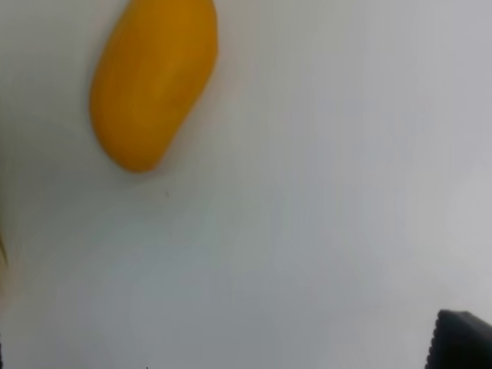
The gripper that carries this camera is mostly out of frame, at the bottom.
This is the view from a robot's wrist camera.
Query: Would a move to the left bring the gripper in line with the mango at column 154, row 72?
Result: Yes.
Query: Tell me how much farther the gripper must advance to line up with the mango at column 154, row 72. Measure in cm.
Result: 23.4
